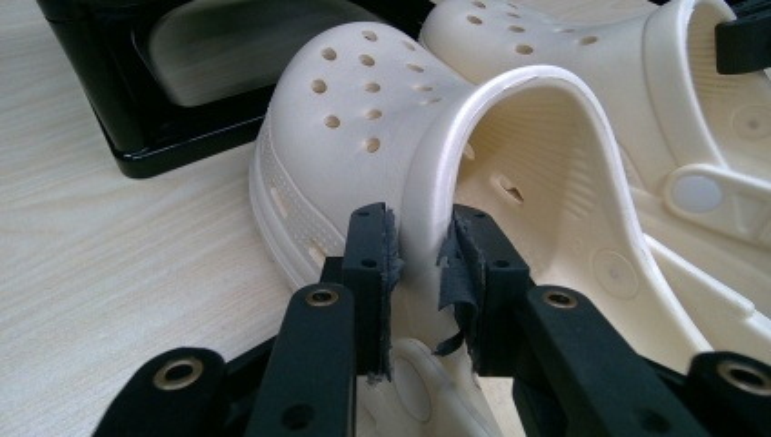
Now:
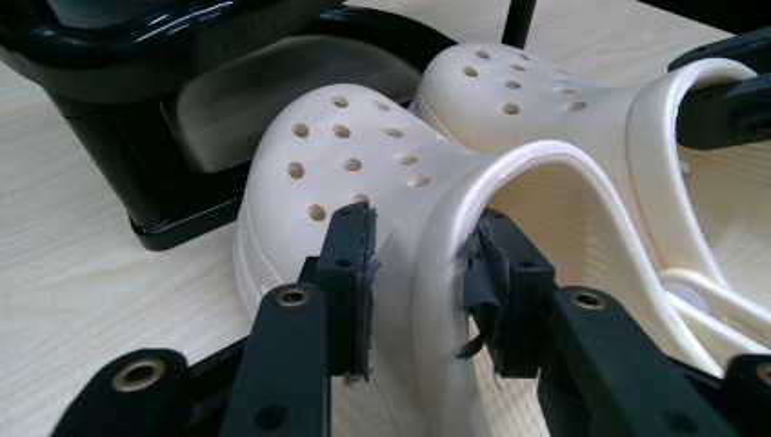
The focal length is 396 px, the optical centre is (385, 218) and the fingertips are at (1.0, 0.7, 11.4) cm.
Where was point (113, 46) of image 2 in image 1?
out of view
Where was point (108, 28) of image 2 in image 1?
out of view
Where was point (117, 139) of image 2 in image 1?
[103, 52]
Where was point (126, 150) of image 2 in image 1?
[111, 65]
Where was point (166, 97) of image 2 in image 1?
[141, 29]
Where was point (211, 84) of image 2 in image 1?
[182, 28]
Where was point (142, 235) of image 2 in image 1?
[123, 162]
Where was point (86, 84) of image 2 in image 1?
out of view
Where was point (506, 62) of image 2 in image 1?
[502, 11]
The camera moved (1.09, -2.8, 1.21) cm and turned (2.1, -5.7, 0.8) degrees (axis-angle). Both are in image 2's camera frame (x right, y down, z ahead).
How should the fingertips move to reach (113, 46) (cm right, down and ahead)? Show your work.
Same point in image 1: out of view, so can't triangulate
Depth ≈ 12.9 cm
Right of the camera ≈ -9.0 cm
Down from the camera ≈ -5.7 cm
Offset = (right, down, depth) − fingertips = (-9.0, -5.7, 12.9) − (1.0, 0.7, 11.4) = (-10.0, -6.4, 1.5) cm
Is that point where the fingertips would close? no
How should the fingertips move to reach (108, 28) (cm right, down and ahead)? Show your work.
Same point in image 1: out of view, so can't triangulate
Depth ≈ 13.0 cm
Right of the camera = (x − centre x) × depth ÷ focal length = (108 − 385) × 13.0 ÷ 396 = -9.1 cm
Down from the camera = (y − centre y) × depth ÷ focal length = (28 − 218) × 13.0 ÷ 396 = -6.2 cm
Offset = (right, down, depth) − fingertips = (-9.1, -6.2, 13.0) − (1.0, 0.7, 11.4) = (-10.1, -6.9, 1.6) cm
Is that point where the fingertips would close? no
